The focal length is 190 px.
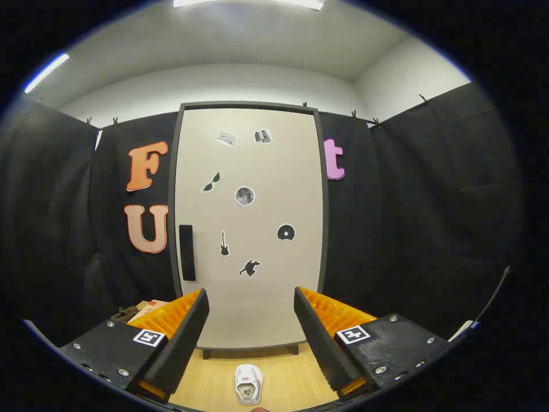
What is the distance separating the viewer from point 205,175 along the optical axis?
388 millimetres

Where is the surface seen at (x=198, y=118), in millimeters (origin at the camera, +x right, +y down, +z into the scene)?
(-179, -254, 390)

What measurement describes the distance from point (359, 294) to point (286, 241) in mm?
1027

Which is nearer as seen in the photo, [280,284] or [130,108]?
[280,284]

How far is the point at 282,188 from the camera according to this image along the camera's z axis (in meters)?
0.418

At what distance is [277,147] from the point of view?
0.421 meters

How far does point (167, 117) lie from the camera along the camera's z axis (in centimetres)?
93.8

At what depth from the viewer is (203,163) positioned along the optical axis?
0.388m

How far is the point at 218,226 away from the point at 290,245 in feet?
0.558

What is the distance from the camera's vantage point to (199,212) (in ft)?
1.255

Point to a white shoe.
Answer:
[249, 384]

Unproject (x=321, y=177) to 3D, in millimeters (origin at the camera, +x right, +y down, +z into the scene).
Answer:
(115, -78, 439)

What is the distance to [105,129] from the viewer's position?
850mm

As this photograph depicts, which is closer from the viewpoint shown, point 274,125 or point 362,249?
point 274,125

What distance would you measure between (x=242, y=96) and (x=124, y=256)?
4.740ft

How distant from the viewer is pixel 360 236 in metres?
1.082

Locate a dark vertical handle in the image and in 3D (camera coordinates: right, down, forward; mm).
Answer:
(186, 252), at (-187, 115, 360)

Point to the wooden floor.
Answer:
(210, 377)

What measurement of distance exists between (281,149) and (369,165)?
3.258 ft
